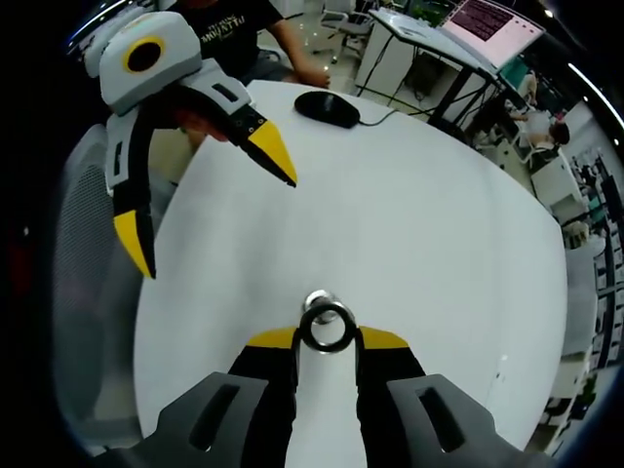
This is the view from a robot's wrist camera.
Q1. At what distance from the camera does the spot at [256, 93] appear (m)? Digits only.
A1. 0.312

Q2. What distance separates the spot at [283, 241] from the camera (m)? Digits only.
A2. 0.233

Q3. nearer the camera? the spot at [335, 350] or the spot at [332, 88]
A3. spot at [335, 350]

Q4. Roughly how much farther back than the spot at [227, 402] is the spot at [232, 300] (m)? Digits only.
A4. 0.161

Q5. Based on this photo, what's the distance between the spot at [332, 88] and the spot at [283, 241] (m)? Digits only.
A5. 1.696

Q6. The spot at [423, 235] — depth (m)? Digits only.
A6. 0.261

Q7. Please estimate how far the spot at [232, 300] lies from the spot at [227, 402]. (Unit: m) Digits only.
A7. 0.175

